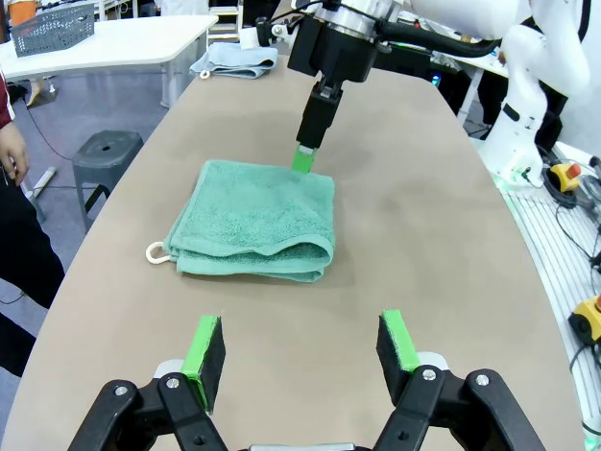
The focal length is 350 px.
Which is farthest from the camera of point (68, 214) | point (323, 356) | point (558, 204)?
point (68, 214)

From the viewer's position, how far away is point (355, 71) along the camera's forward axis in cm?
35.6

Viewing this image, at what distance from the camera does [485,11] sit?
275 millimetres

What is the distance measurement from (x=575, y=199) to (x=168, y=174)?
3.469ft

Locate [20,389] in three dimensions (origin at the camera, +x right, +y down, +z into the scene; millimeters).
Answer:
(-267, 154, 226)

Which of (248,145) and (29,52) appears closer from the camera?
(248,145)

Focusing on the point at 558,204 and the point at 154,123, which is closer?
the point at 558,204

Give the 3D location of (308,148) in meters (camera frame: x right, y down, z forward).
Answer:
(0.009, -0.087, 0.387)

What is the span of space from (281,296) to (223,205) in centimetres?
14.7

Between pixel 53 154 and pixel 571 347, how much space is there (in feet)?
8.76

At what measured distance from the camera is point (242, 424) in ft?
0.83

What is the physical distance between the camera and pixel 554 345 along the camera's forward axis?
329mm

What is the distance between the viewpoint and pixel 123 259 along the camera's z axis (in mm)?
352

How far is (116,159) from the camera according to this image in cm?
121.3

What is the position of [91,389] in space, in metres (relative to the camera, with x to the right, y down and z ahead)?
(-0.187, 0.146, 0.248)

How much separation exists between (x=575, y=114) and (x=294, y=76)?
114.16 inches

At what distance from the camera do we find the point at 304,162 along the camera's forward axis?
407 mm

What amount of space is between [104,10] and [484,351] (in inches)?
127.65

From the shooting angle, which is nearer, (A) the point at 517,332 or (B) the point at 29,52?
(A) the point at 517,332

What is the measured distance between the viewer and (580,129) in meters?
2.21

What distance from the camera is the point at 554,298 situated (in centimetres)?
56.2

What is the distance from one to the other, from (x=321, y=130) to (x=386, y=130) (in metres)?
0.30

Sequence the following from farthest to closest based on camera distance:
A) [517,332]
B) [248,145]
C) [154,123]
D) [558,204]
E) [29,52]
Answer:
[154,123], [29,52], [558,204], [248,145], [517,332]
